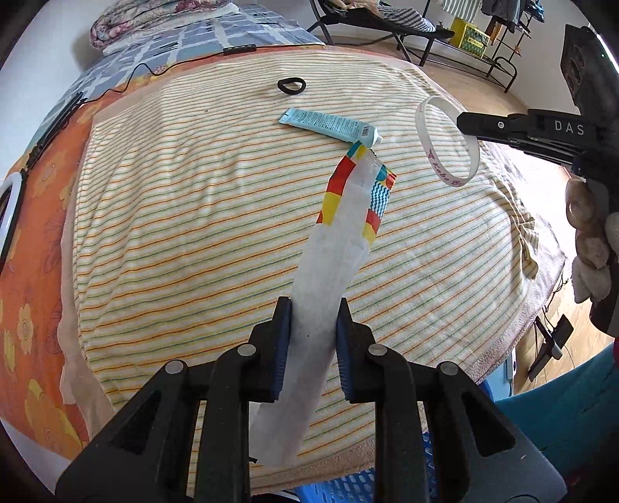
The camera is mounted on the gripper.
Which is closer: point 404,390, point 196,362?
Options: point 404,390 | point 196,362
point 404,390
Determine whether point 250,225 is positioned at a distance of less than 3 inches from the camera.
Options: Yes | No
No
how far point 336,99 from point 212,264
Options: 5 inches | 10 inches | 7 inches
10 inches
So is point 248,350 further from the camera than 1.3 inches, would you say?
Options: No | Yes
Yes
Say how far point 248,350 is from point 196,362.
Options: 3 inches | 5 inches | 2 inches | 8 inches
3 inches
